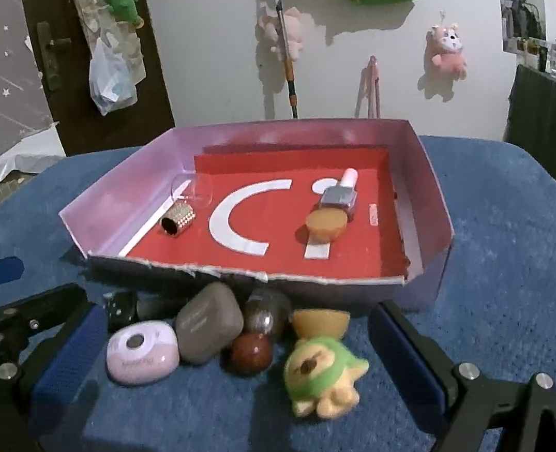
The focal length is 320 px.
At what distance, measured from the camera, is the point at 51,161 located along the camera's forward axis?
30.56 inches

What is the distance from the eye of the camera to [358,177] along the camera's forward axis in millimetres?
366

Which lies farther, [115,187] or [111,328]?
[115,187]

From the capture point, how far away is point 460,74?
1.16 m

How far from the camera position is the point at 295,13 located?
117.7 cm

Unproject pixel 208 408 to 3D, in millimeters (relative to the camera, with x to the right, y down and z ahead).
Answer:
(-39, 113, 168)

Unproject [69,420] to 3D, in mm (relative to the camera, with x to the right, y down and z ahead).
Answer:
(-136, 137, 152)

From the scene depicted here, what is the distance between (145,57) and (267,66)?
2.009 ft

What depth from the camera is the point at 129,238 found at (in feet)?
1.06

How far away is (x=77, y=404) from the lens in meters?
0.16

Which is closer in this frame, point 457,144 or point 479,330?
point 479,330

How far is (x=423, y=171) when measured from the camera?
0.26 metres

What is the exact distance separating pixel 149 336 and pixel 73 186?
0.42 meters

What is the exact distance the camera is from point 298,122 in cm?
37.4

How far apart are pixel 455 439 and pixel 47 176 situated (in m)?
0.74

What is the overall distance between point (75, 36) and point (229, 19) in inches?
28.59

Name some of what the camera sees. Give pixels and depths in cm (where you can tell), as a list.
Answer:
- grey-brown case (208, 321): 19.2 cm
- dark red ball (250, 352): 18.1 cm
- blue textured cover (520, 267)
- lilac rounded case (143, 352): 17.8 cm
- shallow cardboard tray (434, 211): 21.8 cm
- glossy dark ball (264, 314): 20.0 cm

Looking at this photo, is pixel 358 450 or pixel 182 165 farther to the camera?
pixel 182 165
